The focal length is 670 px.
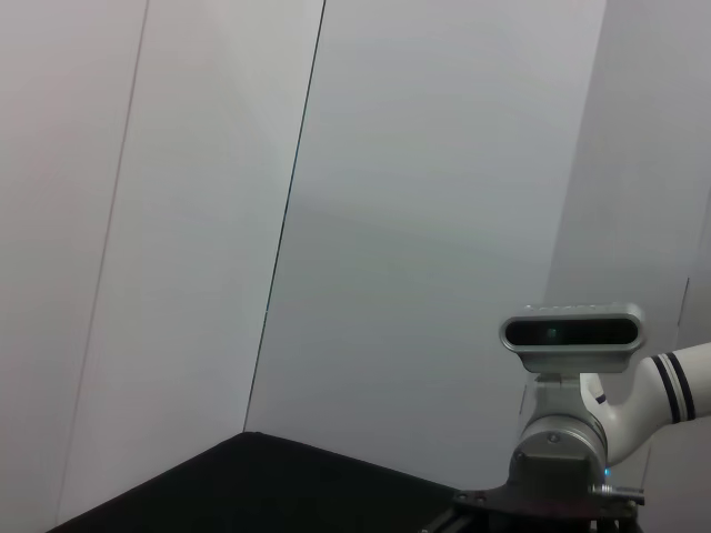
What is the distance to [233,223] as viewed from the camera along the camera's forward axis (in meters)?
0.811

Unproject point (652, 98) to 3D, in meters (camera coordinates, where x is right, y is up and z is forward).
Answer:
(0.465, 0.262, 1.045)

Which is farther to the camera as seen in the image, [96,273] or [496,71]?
[496,71]

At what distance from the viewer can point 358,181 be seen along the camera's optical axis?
3.100 feet

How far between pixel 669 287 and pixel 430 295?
38.6cm

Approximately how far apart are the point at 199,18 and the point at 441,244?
44.1cm

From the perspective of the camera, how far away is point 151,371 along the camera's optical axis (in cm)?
71.6

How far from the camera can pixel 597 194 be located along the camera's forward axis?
1038 millimetres

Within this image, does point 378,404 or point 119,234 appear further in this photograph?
point 378,404

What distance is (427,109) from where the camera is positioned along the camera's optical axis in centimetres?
94.1

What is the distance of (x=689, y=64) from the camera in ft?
3.422

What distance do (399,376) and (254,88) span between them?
0.431 metres

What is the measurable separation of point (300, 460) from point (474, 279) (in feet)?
1.124

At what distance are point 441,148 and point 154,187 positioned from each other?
43.5cm

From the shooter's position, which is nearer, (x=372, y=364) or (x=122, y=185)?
(x=122, y=185)

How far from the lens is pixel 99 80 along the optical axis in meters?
0.560

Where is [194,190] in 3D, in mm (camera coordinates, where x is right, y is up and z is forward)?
(-163, 84, 721)

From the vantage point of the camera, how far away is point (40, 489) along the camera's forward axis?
0.599m

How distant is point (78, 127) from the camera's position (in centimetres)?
54.8

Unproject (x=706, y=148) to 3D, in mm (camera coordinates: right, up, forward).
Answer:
(546, 185, 1044)

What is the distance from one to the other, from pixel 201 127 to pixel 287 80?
7.94 inches
